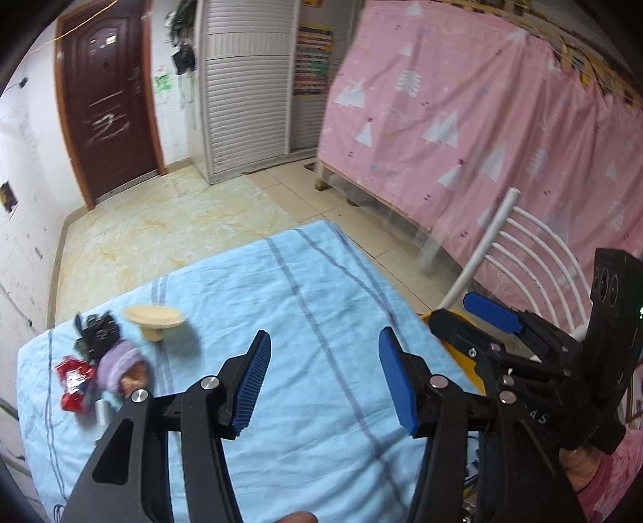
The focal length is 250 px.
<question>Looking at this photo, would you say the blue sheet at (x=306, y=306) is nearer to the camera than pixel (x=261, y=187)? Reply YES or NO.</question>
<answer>YES</answer>
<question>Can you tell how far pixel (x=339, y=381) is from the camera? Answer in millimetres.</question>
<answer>218 millimetres</answer>
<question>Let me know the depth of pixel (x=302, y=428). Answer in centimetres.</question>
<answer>18.5 centimetres</answer>
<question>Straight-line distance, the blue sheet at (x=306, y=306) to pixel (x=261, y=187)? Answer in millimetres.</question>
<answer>1748 millimetres</answer>
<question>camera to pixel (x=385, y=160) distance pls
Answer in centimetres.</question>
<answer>127.2 centimetres</answer>
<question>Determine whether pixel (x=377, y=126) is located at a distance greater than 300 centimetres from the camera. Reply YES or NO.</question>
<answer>NO</answer>
